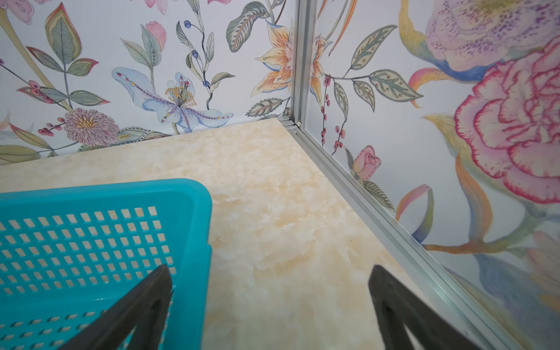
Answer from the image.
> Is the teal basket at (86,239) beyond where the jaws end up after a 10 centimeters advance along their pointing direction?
Nope
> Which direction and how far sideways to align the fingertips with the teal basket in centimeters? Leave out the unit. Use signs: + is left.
16.1
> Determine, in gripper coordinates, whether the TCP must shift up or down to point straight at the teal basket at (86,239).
down
